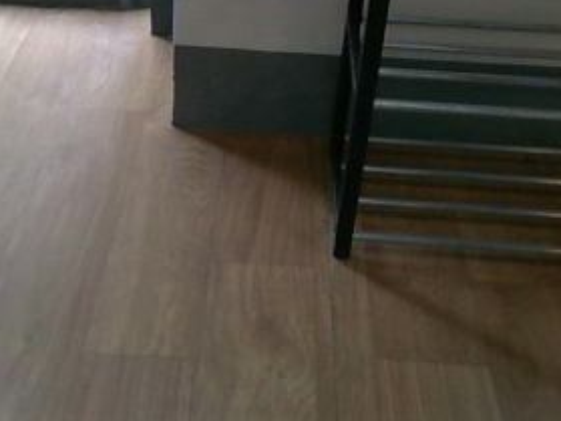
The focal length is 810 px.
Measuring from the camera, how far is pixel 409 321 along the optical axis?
0.79 meters

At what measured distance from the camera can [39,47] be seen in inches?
46.65

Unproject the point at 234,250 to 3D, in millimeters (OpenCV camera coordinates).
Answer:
(-49, 41, 847)

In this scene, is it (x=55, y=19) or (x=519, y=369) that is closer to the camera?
(x=519, y=369)

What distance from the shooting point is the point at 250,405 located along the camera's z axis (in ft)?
2.32

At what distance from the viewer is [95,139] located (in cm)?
99.3

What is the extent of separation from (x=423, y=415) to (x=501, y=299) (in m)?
0.17

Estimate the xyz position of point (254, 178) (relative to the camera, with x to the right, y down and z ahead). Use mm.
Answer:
(-32, -39, 949)

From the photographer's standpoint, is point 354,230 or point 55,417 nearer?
point 55,417

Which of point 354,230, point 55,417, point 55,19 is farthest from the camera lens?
point 55,19

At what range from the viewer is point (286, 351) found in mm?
750

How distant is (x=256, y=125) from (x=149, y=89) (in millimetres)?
176

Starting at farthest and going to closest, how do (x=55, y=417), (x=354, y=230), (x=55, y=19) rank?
(x=55, y=19) → (x=354, y=230) → (x=55, y=417)

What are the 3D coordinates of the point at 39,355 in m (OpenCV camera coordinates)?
(-0.218, 0.130, 0.726)

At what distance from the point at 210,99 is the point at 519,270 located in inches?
16.57

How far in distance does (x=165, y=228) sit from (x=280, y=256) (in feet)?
0.42

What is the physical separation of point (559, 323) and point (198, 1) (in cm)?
51.7

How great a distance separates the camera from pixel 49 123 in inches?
40.04

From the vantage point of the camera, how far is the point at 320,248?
2.810ft

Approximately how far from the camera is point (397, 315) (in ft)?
2.61

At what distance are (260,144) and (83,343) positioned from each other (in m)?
0.37

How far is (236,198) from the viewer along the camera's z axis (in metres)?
0.91
